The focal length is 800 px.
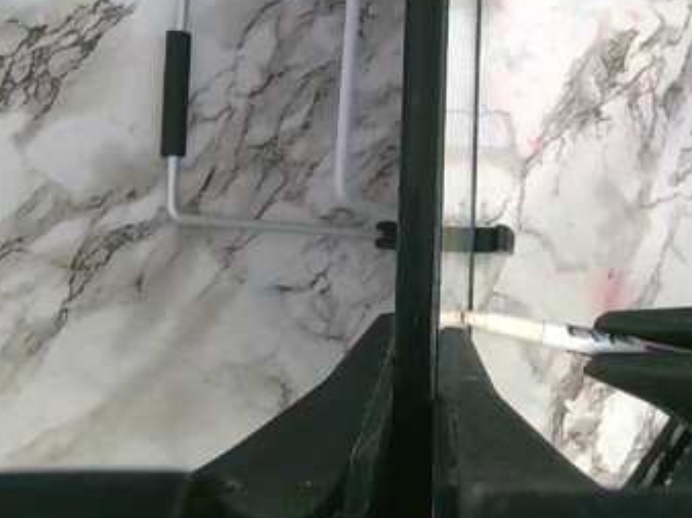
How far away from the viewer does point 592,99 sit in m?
0.465

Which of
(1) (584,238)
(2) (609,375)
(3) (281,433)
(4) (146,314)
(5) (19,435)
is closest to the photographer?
(3) (281,433)

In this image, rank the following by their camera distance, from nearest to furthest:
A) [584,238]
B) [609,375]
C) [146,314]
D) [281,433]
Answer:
[281,433] → [609,375] → [146,314] → [584,238]

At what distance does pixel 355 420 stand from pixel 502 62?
372 mm

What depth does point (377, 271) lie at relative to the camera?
0.396 meters

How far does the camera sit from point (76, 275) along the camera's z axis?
0.332m

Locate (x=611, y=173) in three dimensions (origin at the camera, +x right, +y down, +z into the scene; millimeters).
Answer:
(162, -52, 473)

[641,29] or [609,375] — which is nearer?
[609,375]

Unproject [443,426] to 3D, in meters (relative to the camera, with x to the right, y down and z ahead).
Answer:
(0.012, 0.020, 0.094)

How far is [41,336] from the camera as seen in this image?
326 mm

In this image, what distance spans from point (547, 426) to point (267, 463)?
1.290ft

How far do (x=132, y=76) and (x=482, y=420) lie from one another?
0.283m

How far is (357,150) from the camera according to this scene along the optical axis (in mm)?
391

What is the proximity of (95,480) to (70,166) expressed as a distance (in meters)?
0.313

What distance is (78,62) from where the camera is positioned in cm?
33.2

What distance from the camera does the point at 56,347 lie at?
32.8 cm

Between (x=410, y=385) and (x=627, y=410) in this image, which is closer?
(x=410, y=385)

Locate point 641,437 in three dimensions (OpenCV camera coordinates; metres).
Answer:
(0.186, 0.112, 0.486)

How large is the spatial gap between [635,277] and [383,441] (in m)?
0.429

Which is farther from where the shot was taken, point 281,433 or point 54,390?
point 54,390

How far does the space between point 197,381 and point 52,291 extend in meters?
0.070

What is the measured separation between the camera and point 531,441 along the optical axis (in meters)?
0.088

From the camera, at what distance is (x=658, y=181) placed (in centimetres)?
49.4
